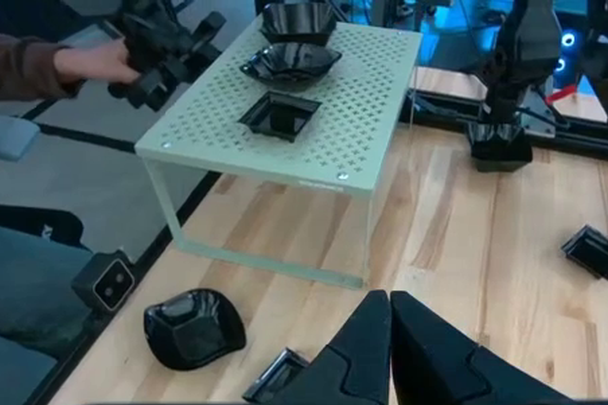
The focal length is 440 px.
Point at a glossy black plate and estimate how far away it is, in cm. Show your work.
Location: (297, 22)
Edges: (262, 24), (335, 24)
Apparent size = 335 - 262 = 73 px
Physical size: about 8.8 cm
Distance = focal length * physical size / apparent size = 440 * 8.8 / 73 = 53.0 cm
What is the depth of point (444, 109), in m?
0.693
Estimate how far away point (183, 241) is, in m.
0.519
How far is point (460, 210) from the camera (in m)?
0.576
